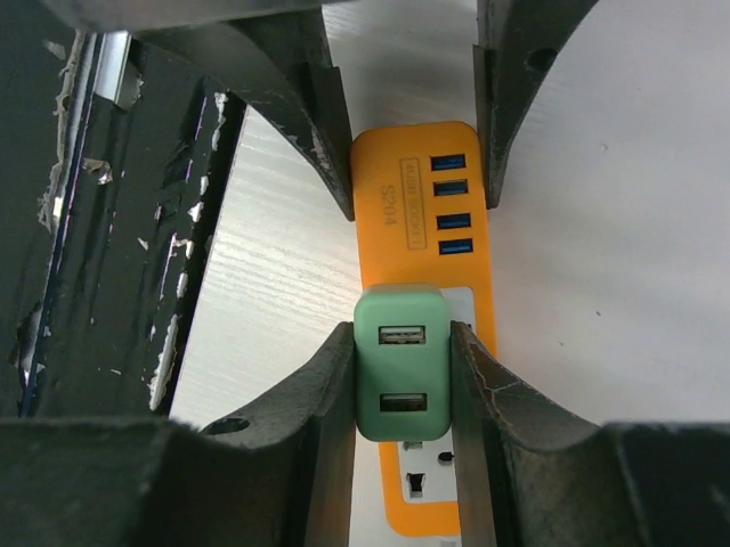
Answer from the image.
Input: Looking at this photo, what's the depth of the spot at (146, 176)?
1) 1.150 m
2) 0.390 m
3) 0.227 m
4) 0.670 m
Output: 3
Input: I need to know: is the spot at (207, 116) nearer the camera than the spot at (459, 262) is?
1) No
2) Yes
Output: 1
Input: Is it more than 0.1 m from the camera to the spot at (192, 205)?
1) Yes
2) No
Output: 1
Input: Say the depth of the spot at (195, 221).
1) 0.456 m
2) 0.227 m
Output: 2
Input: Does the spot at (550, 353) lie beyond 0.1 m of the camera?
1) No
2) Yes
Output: 2
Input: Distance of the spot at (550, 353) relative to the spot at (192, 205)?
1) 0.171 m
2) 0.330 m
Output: 1
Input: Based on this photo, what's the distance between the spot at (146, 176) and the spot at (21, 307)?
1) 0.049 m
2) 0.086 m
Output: 2
